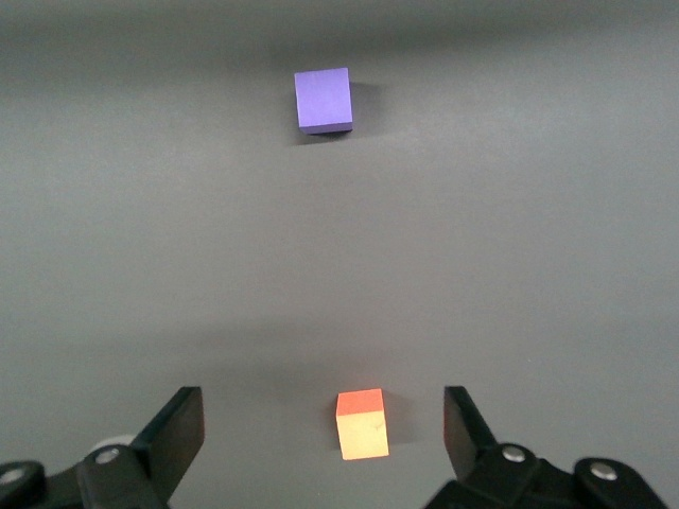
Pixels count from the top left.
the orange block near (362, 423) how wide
Best guess: 6.1 cm.

